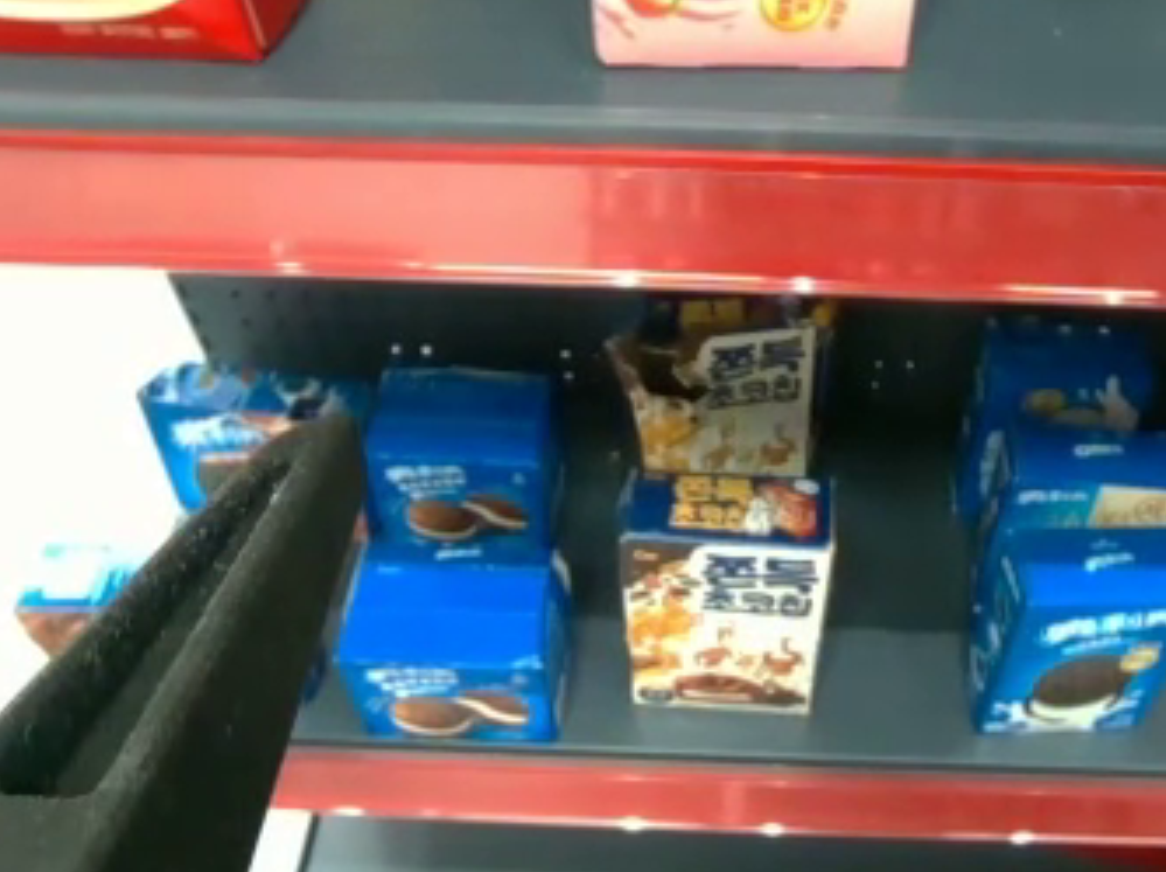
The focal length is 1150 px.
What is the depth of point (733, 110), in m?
0.33
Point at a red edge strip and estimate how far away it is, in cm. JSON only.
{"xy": [222, 204], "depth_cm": 32.9}
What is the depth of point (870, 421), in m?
0.81
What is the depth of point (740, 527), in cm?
56.9
